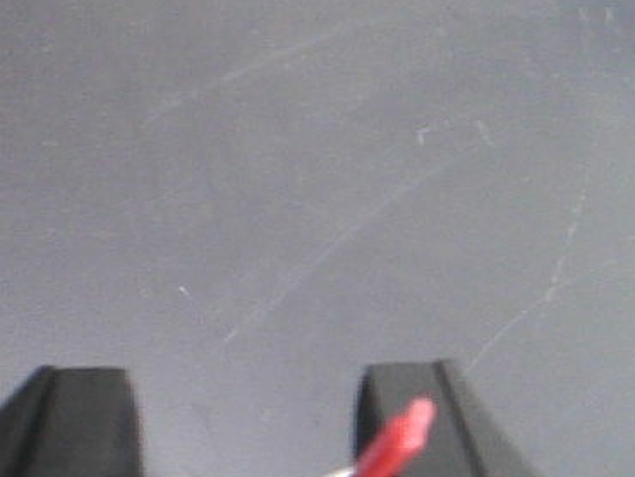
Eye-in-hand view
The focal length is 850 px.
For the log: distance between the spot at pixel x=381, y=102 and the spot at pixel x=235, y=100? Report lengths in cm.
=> around 6.9 centimeters
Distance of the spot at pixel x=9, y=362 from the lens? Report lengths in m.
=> around 0.190 meters
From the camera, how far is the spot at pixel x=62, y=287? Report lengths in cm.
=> around 20.3 centimeters
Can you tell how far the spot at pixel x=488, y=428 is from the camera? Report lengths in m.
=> around 0.099 meters
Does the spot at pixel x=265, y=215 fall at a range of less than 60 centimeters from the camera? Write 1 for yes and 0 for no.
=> 1
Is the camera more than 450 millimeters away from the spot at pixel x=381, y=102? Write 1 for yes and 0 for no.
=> 0
